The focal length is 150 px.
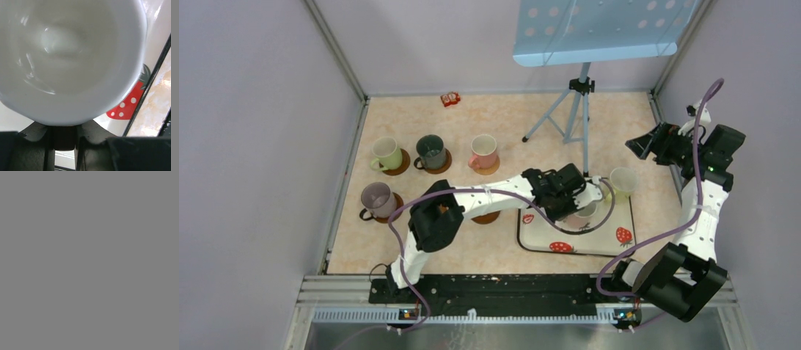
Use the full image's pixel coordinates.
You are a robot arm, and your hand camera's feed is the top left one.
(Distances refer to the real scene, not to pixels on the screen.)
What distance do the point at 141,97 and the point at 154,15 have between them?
0.318 feet

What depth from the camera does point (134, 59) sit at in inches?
3.37

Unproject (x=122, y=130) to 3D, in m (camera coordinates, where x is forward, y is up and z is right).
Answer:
(0.224, -0.063, 0.051)

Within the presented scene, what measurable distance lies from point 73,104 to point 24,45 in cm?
4.9

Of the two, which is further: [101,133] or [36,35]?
[36,35]

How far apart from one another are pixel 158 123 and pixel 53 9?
212mm

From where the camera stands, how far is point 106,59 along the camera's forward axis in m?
0.095

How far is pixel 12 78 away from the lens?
81 mm

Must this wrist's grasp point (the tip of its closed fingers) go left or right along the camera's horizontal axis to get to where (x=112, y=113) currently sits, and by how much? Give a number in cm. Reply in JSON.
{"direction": "right", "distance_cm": 5.5}

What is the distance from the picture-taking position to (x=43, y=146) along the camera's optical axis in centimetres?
7.2

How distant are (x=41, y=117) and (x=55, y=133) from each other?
21mm

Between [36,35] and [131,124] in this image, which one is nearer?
[36,35]

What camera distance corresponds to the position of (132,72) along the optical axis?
8.6 cm

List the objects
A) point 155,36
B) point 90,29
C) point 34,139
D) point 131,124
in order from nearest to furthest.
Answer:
1. point 34,139
2. point 90,29
3. point 155,36
4. point 131,124

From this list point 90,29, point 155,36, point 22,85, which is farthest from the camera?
point 155,36

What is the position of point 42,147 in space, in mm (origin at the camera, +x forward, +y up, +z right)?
(71, -30, -21)

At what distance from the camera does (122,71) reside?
8.8 cm

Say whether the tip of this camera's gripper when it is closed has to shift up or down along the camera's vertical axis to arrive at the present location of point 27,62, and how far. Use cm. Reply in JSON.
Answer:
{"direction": "up", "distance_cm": 3.4}

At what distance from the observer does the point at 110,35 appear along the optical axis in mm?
92

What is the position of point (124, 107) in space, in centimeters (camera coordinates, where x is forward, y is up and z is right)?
(21.1, -2.8, 5.0)

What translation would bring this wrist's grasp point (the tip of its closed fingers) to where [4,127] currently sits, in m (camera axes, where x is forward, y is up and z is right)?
(0.054, -0.040, -0.094)

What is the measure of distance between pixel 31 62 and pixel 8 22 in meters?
0.027

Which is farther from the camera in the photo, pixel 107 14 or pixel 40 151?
pixel 107 14

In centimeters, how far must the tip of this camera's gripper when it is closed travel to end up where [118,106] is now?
9.0

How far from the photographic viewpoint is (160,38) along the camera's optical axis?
192 mm

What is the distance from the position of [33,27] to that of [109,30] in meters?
0.050

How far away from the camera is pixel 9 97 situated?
0.077 metres
